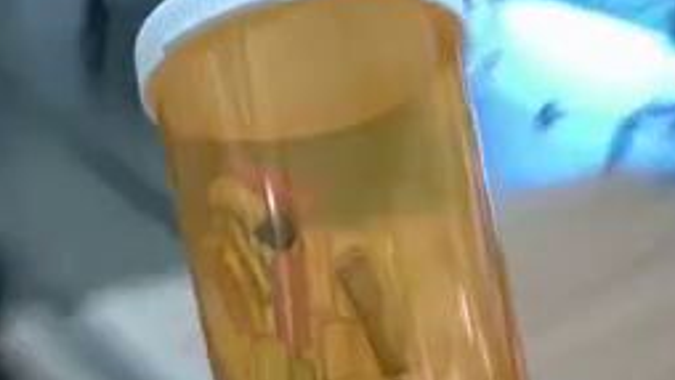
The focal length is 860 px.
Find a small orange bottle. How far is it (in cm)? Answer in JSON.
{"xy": [301, 49], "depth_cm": 9.9}
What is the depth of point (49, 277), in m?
2.329
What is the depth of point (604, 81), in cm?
414.2
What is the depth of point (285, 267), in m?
0.099
